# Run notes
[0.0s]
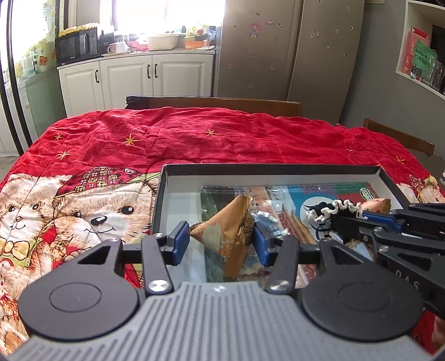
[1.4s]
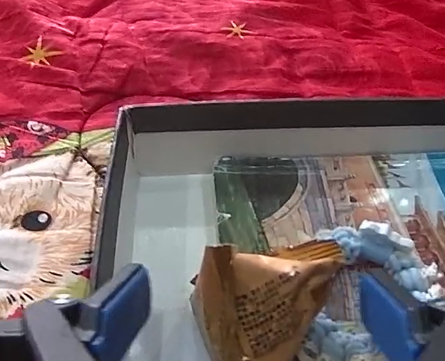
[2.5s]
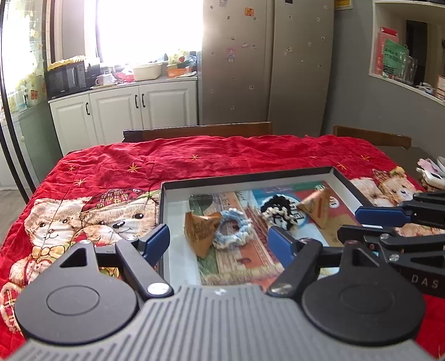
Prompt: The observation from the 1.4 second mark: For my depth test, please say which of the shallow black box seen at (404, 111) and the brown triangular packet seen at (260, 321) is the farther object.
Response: The shallow black box.

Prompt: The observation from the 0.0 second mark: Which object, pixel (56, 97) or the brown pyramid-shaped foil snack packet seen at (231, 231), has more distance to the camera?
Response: It would be pixel (56, 97).

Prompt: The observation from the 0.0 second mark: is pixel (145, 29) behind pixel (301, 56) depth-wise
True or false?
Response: True.

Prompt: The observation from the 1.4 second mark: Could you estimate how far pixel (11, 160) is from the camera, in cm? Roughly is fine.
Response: 25 cm.

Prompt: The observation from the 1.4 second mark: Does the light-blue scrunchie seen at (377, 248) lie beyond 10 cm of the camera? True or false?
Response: True.

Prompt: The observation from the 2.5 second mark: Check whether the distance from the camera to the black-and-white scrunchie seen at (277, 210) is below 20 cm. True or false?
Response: False.

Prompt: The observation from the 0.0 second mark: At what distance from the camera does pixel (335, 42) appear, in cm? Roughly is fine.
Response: About 95 cm from the camera.

